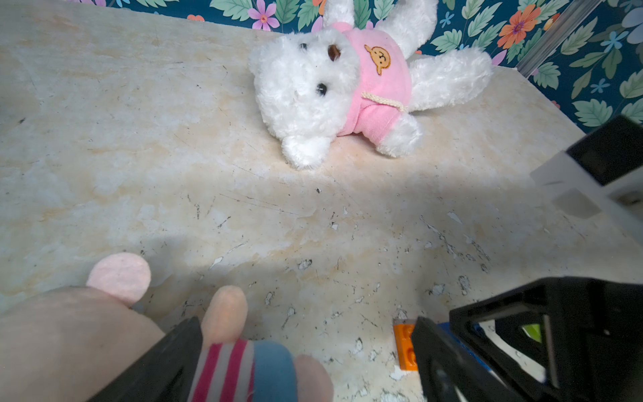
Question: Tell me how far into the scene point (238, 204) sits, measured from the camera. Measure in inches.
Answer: About 9.3 inches.

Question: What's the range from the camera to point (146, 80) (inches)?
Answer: About 12.3 inches.

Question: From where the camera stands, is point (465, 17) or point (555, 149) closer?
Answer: Point (555, 149).

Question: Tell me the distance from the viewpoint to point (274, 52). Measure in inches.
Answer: About 9.3 inches.

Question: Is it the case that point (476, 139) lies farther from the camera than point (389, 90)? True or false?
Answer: True.

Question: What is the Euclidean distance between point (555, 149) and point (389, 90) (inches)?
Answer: About 15.9 inches.

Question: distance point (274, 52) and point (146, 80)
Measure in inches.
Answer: About 8.0 inches.

